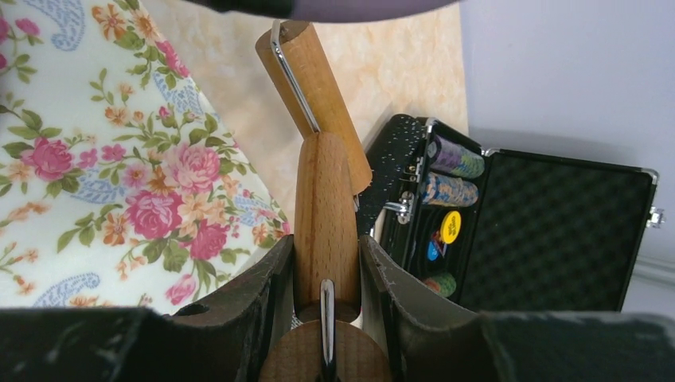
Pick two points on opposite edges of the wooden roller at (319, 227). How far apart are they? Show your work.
Actual size ≈ 2.4 cm
Edges: (294, 227), (356, 227)
Size in the image = 356 - 294 = 62 px
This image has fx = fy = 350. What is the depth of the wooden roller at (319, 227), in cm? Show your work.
Depth = focal length * actual size / size in the image = 350 * 2.4 / 62 = 13.5 cm
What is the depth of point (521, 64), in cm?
46.2
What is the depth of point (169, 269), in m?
0.21
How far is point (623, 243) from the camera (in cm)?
43.8
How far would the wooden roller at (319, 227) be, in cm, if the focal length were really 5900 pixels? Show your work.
Depth = focal length * actual size / size in the image = 5900 * 2.4 / 62 = 228.4 cm
